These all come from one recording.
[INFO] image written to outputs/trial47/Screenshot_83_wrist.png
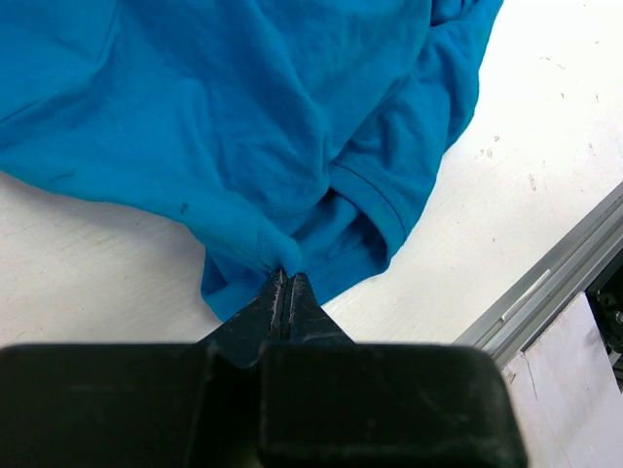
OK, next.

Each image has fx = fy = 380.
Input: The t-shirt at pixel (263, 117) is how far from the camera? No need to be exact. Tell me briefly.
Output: The t-shirt at pixel (263, 117) sits about 18 centimetres away.
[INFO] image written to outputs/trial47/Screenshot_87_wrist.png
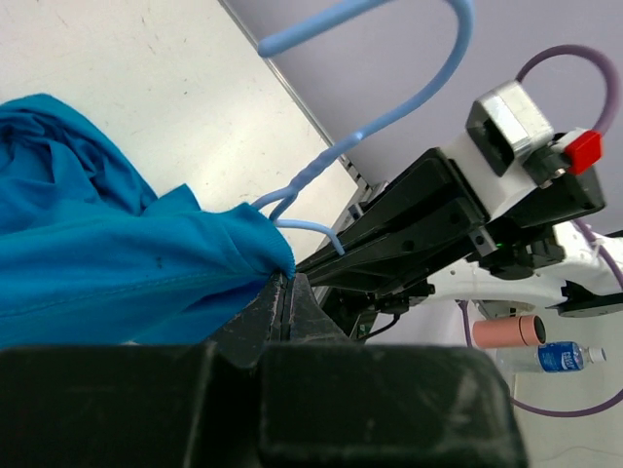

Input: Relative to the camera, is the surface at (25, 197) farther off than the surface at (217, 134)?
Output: No.
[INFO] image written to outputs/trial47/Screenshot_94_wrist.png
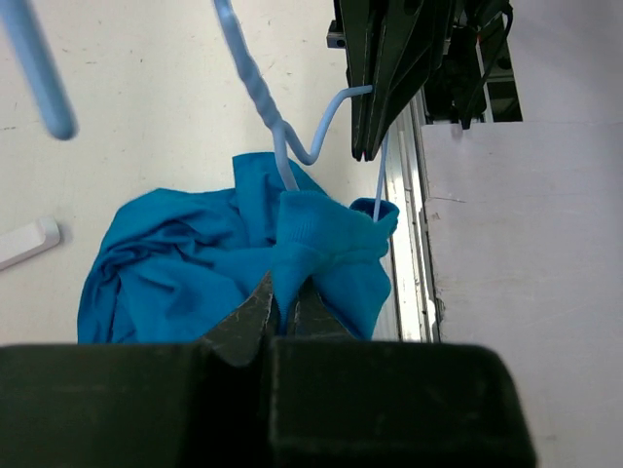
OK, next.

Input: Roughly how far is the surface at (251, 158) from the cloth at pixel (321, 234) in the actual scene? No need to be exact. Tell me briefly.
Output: It's about 33 centimetres.
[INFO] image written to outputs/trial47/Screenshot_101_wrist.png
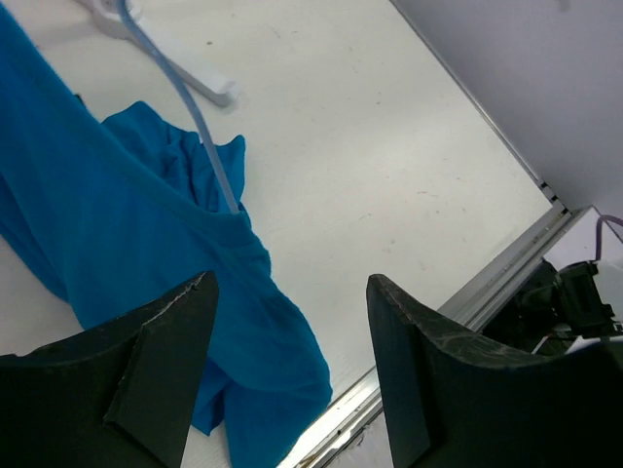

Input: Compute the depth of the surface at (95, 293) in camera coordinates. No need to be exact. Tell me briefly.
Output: Estimated at 31 centimetres.
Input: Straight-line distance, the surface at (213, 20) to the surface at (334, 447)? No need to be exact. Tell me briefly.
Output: Roughly 58 centimetres in a straight line.
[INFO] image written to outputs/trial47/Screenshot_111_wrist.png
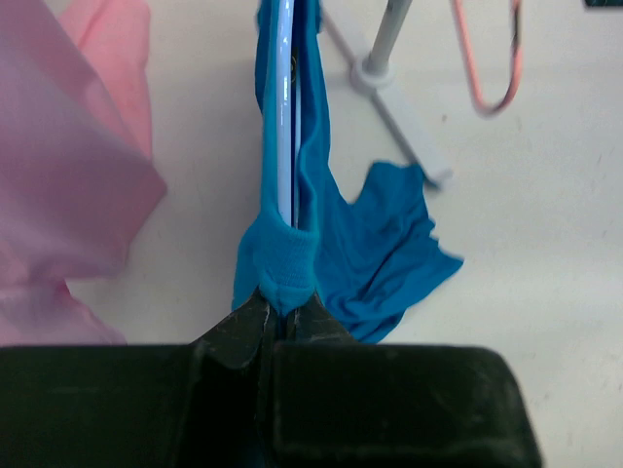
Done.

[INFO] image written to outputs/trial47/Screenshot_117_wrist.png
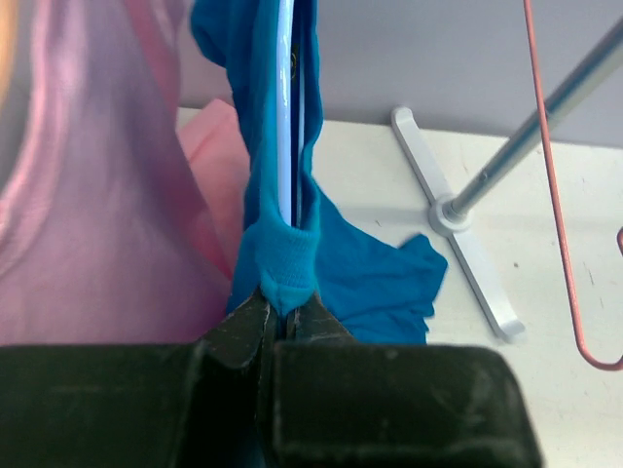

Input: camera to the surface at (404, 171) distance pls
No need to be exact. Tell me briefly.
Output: 58 centimetres, roughly.
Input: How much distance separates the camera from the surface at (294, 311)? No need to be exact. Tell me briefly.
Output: 11 centimetres or so.
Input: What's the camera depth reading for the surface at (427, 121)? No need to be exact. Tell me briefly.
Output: Roughly 61 centimetres.
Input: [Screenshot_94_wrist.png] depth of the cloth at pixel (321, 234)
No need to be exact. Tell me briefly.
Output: About 13 centimetres from the camera.
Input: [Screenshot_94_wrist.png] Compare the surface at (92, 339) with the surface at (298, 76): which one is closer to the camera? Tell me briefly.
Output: The surface at (92, 339), it seems.
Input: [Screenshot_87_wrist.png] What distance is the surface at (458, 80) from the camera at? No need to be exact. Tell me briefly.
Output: It's roughly 62 centimetres from the lens.
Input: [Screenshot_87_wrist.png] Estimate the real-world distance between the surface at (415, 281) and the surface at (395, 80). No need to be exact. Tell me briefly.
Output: The distance is about 49 centimetres.
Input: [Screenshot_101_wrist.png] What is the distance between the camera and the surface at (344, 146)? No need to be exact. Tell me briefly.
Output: Roughly 55 centimetres from the viewpoint.
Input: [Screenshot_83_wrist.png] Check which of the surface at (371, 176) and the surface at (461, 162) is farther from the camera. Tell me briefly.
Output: It would be the surface at (461, 162).
